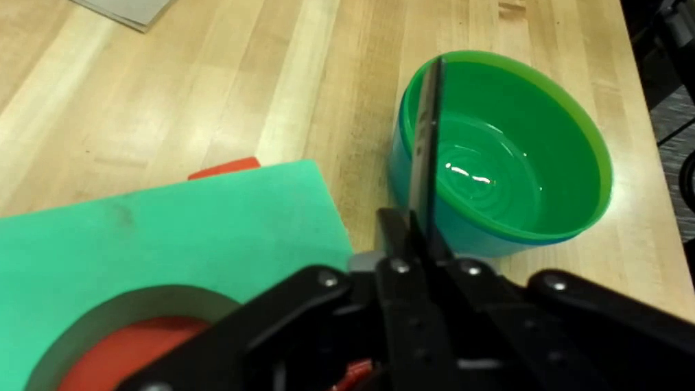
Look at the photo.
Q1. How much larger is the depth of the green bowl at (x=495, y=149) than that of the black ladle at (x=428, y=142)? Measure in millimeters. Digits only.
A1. 172

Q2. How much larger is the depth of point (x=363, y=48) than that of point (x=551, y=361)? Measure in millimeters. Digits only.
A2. 281

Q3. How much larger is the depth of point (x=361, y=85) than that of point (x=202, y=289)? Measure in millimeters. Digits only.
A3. 181

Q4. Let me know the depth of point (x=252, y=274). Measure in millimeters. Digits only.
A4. 176

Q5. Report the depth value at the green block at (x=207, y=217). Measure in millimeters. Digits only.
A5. 182

